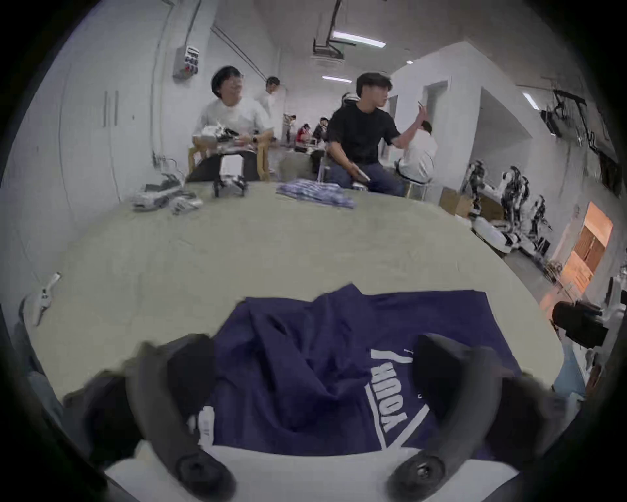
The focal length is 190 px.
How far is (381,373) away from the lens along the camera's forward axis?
224 millimetres

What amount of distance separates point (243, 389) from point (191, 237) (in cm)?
43.1

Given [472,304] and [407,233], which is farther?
[407,233]

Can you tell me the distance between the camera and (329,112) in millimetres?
6886

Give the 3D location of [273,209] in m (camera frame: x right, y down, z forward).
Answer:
(-0.147, -0.155, 0.657)

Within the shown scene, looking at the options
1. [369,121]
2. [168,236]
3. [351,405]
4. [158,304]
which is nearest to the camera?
[351,405]

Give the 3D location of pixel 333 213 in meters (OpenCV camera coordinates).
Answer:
(0.073, -0.142, 0.678)

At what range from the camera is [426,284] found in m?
0.40

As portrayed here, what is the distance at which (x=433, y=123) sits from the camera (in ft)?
8.20

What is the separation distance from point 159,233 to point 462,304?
2.838 feet

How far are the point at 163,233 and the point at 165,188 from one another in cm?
39.0

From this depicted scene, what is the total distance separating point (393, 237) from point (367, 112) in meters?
1.01

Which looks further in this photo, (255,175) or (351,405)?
(255,175)

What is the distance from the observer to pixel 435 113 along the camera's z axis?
2366mm

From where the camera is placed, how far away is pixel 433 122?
2.49 metres

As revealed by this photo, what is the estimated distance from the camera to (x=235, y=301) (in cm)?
30.9

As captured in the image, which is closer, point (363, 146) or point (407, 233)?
point (407, 233)

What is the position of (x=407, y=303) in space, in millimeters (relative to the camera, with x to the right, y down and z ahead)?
(190, 105, 335)

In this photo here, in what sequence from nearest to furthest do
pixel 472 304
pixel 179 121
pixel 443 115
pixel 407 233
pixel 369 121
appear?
pixel 472 304, pixel 407 233, pixel 369 121, pixel 179 121, pixel 443 115

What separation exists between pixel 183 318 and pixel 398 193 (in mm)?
1274

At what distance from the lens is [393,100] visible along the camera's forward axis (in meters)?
3.66

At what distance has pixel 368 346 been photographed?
260 mm

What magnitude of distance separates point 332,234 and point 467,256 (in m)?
0.52
